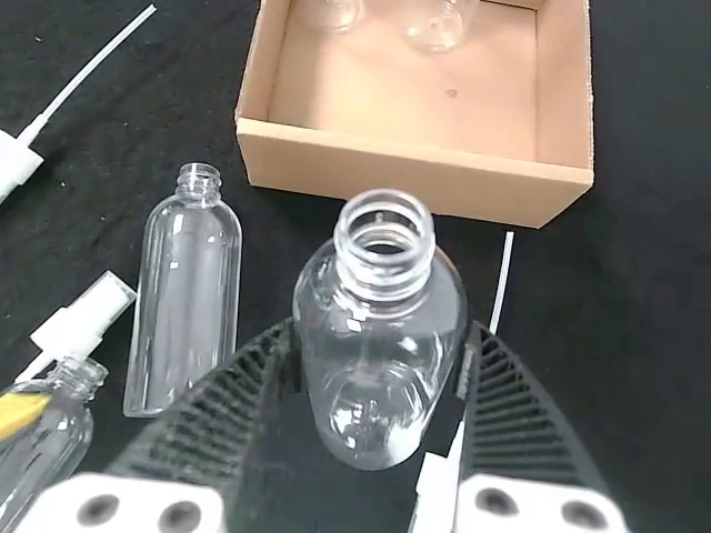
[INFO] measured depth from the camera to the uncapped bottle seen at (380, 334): 11.6 cm.
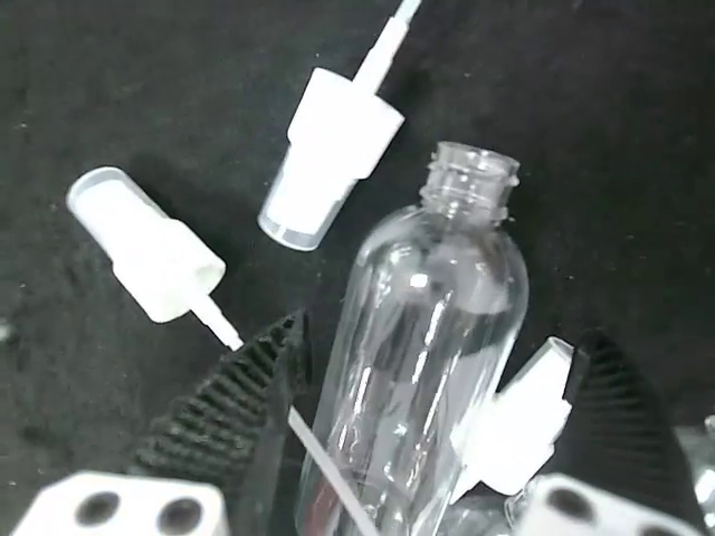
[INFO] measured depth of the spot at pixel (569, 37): 12.2 cm.
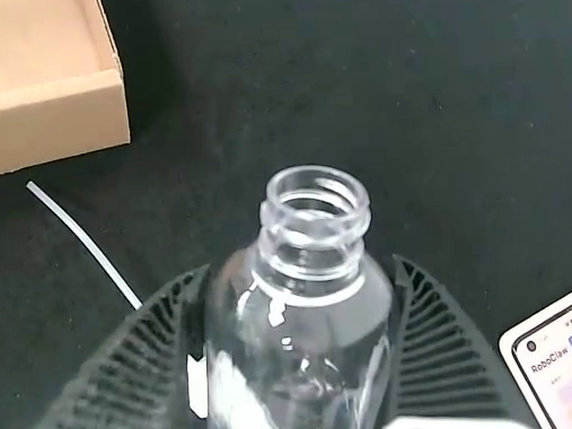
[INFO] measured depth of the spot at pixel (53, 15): 24.0 cm.
